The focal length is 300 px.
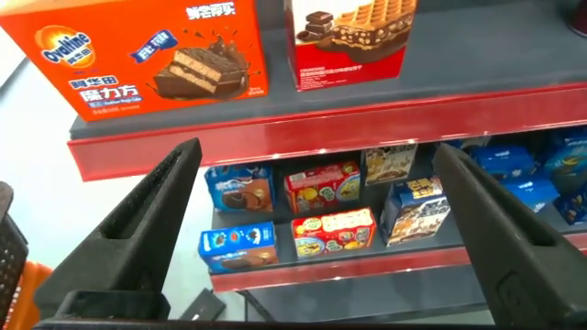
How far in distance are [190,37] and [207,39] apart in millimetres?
13

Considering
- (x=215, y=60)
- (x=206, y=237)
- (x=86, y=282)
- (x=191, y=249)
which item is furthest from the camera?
(x=191, y=249)

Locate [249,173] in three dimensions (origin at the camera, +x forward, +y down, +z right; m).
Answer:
(0.574, 0.011, -0.086)

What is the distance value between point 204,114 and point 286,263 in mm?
390

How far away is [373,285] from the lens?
895 mm

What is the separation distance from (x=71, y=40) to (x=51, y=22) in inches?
0.58

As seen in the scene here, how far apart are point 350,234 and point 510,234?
48.8 cm

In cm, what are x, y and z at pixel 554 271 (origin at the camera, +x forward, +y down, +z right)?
(7.1, 2.5, 6.1)

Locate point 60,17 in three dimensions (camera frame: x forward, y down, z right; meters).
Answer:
(0.207, -0.103, -0.163)

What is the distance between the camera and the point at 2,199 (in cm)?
29.9

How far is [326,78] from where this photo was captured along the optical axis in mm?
269

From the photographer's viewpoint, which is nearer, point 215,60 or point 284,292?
point 215,60

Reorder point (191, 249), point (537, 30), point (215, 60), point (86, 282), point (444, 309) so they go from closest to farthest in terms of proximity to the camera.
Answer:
point (86, 282), point (215, 60), point (537, 30), point (444, 309), point (191, 249)

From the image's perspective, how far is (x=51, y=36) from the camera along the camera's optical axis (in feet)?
0.707

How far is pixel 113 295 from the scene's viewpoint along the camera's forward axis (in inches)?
2.55

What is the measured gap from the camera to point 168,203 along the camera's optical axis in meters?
0.096

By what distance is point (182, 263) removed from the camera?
106.3 cm

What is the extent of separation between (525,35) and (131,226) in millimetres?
405

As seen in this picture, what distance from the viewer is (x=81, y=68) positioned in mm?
237

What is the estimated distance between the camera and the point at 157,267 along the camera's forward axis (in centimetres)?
8.9

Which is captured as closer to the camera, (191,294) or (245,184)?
(245,184)

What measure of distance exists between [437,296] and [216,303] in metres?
0.660

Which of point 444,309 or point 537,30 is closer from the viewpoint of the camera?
point 537,30
